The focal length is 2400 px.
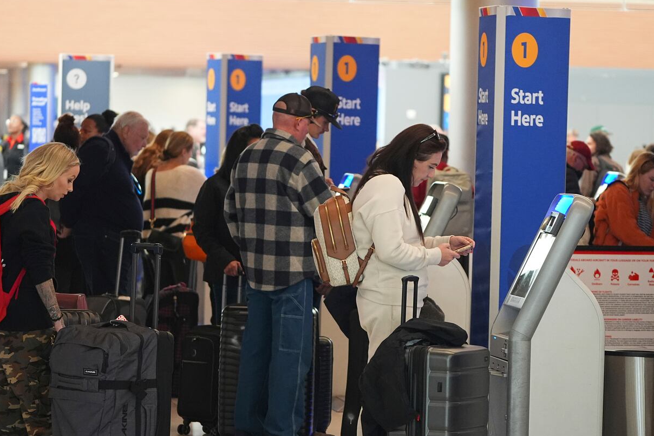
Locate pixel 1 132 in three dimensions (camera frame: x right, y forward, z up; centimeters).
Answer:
(-543, 3998, 143)

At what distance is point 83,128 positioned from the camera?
1592 centimetres

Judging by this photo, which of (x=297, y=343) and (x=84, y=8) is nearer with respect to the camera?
(x=297, y=343)

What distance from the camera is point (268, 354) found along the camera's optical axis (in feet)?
36.3

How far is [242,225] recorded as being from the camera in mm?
10918

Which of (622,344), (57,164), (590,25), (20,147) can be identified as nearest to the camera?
(57,164)

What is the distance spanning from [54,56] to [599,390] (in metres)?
26.3

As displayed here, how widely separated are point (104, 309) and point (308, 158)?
1340mm

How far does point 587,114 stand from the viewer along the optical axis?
3870 cm

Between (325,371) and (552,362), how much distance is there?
9.59 ft

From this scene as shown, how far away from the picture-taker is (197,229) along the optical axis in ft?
40.6

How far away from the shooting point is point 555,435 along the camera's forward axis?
9091mm

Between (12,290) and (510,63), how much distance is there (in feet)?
8.45

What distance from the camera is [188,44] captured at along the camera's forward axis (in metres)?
34.5

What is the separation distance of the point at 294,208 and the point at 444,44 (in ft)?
80.2

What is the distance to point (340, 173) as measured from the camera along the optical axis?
16443 millimetres

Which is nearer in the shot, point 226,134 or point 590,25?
point 226,134

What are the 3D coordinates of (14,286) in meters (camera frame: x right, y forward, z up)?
(-1.11, 8.50, -0.24)

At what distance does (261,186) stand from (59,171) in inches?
84.5

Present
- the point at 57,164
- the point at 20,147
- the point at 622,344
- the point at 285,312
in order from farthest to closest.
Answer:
1. the point at 20,147
2. the point at 622,344
3. the point at 285,312
4. the point at 57,164

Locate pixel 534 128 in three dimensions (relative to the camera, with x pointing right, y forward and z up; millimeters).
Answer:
(869, 10101, 375)

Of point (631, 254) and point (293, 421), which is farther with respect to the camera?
point (631, 254)

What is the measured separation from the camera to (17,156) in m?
28.6
